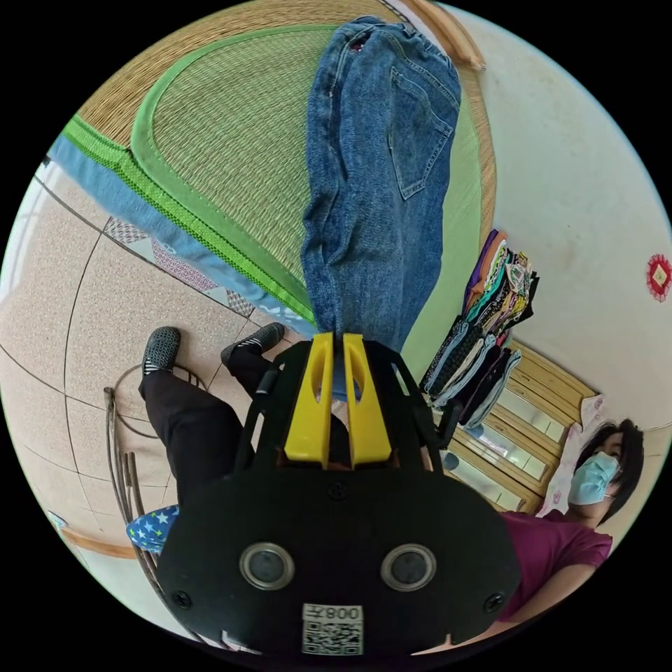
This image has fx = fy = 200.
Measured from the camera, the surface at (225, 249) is 144 millimetres away.
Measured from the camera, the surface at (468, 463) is 1399 millimetres away.
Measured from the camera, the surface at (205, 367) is 766 millimetres away.
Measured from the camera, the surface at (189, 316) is 637 millimetres away.
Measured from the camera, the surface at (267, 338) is 818 millimetres away.
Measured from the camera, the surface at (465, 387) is 869 millimetres away.
